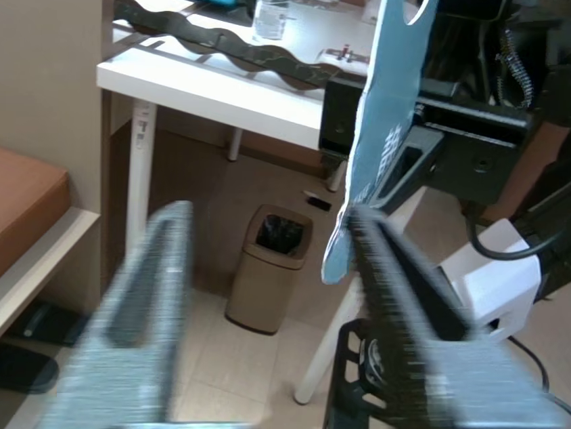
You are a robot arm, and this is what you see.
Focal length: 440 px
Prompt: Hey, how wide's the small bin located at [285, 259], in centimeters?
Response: around 14.8 centimeters

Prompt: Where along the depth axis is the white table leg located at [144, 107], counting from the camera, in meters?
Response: around 0.720 meters

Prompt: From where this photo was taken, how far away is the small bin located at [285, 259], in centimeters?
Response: around 106.0 centimeters

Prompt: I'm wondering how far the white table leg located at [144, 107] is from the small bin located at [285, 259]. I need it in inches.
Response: around 20.2 inches

